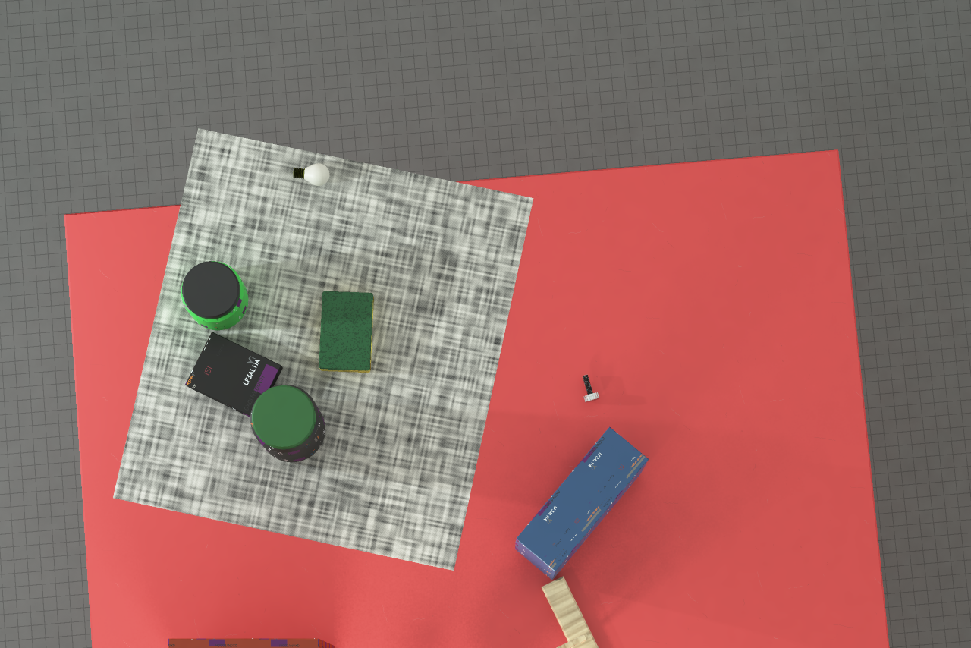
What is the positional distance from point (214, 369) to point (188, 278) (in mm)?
126

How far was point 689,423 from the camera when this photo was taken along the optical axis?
3.524 meters

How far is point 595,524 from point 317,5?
4.353ft

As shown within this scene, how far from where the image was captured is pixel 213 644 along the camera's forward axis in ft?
10.459

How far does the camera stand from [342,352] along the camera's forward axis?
351.1cm

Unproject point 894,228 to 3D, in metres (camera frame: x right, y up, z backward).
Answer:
(0.625, 0.145, -4.366)

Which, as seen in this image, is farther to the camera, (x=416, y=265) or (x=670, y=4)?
(x=670, y=4)

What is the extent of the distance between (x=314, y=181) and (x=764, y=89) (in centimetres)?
108.1

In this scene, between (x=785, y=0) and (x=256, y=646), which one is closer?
(x=256, y=646)

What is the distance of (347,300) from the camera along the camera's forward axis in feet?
11.550

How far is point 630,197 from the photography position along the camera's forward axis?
3.563m

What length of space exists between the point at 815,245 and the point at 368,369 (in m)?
0.576

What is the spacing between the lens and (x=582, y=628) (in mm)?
3478

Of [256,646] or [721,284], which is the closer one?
[256,646]

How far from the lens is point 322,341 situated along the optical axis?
3514 mm

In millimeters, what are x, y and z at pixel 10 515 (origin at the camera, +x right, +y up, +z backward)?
(-716, -289, -4313)

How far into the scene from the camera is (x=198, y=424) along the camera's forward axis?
11.572 ft

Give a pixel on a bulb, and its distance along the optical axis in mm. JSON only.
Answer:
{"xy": [313, 174], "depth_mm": 3542}
